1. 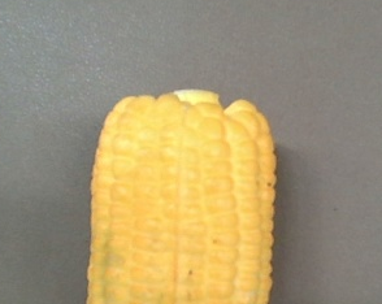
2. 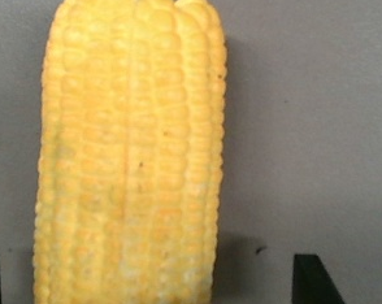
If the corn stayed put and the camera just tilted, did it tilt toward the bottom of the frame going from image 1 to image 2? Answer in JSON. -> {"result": "yes"}
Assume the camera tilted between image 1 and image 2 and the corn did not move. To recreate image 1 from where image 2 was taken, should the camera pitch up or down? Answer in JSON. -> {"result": "up"}
